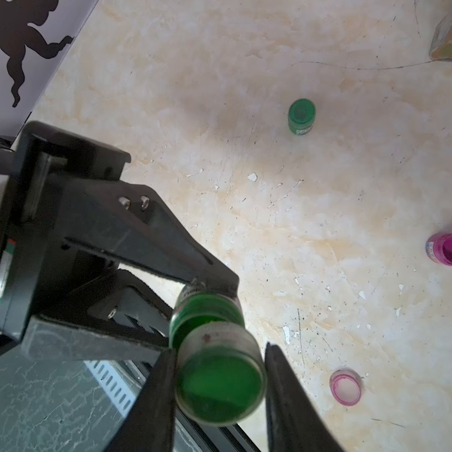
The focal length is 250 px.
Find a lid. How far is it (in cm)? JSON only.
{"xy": [222, 372], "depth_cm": 8.5}
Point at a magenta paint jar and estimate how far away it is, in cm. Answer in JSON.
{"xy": [450, 248], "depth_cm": 27.4}
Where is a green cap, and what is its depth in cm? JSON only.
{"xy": [302, 110], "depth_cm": 32.0}
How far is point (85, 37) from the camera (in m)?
0.48
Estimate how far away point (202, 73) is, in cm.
40.5
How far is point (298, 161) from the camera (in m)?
0.35
